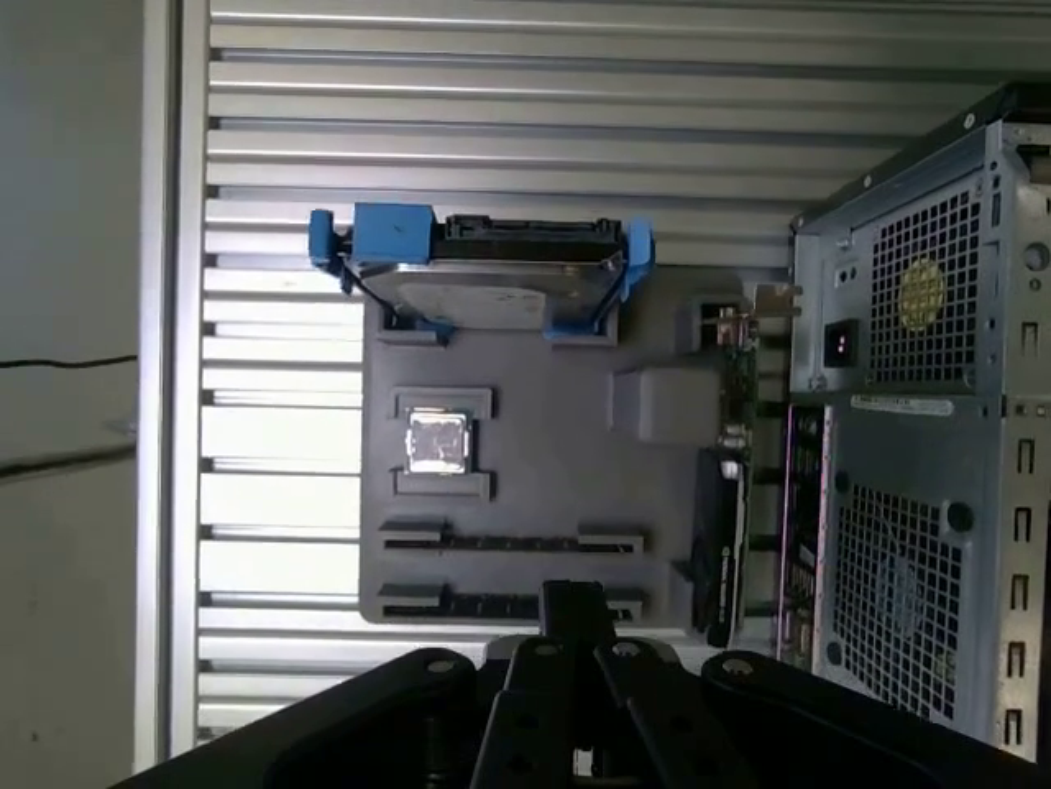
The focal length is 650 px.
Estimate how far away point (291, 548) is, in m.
0.374
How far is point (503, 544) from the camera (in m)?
0.361
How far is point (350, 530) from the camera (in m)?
0.374
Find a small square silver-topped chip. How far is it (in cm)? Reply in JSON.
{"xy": [439, 434], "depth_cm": 35.5}
